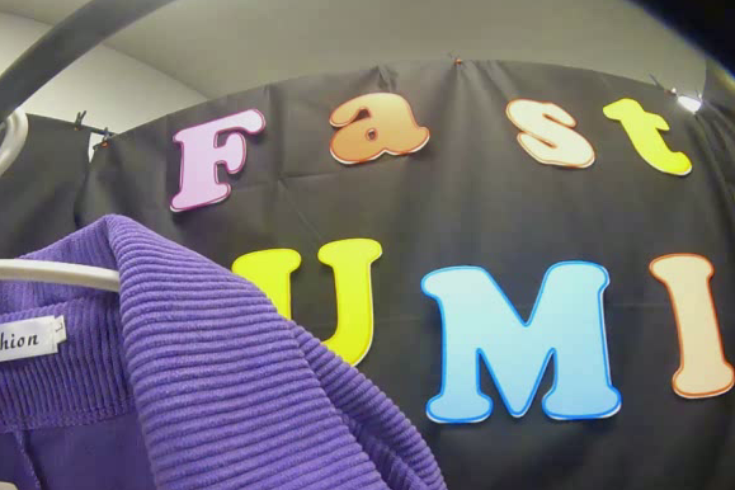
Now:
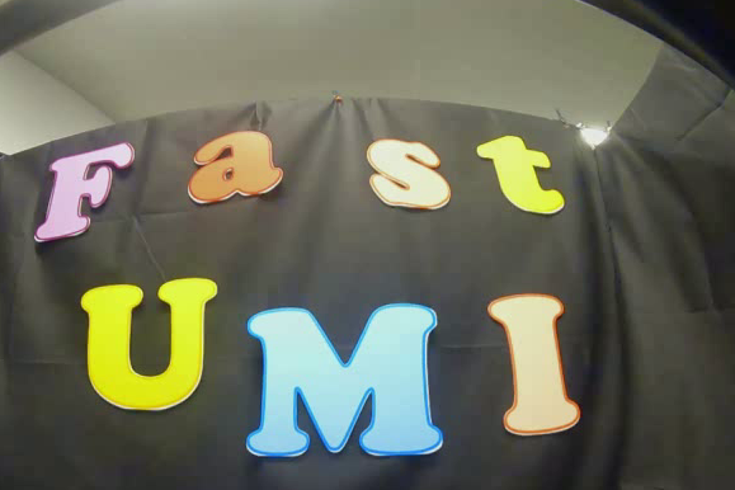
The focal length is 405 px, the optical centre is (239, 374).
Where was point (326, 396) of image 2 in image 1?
[509, 357]
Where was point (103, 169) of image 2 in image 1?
[234, 136]
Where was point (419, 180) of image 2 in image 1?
[563, 139]
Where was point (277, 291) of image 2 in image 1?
[444, 250]
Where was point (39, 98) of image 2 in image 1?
[134, 82]
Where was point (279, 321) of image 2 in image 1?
[455, 280]
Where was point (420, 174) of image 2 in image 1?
[562, 133]
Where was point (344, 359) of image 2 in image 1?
[524, 318]
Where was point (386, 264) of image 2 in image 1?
[549, 222]
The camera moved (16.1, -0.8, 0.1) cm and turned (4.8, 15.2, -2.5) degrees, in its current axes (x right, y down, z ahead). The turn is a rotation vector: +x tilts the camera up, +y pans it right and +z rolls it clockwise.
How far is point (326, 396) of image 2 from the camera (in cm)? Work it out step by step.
Same point in image 1: (509, 357)
Lens distortion: too large to triangulate
Depth by eye ≈ 77.3 cm
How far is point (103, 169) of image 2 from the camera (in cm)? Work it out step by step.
Same point in image 1: (234, 136)
Lens distortion: too large to triangulate
Depth by eye ≈ 98.2 cm
